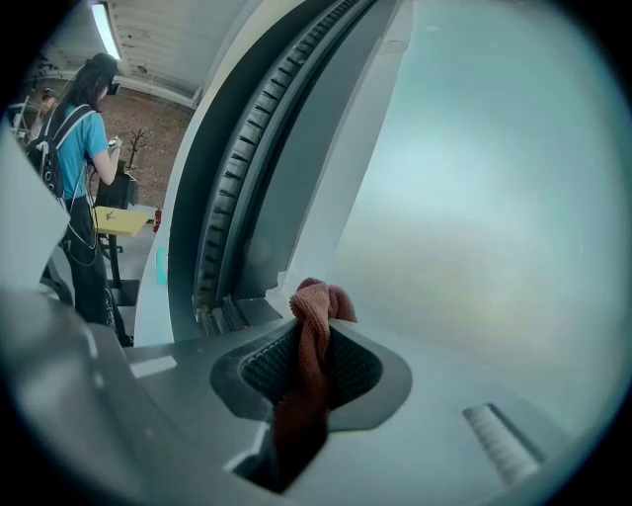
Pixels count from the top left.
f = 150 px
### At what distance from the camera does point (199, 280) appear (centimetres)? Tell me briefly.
Looking through the camera, point (199, 280) is about 11.4 cm away.

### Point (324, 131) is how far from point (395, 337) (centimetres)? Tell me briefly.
Straight-line distance, point (395, 337) to point (324, 131): 18.4 cm.

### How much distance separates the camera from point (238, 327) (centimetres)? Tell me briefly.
Point (238, 327) is at a depth of 10.9 cm.

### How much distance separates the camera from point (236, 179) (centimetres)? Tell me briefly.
Looking through the camera, point (236, 179) is about 10.1 cm away.

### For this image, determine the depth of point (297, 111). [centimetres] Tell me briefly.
Measured from the camera, point (297, 111) is 9.8 cm away.

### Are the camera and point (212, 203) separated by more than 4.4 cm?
Yes

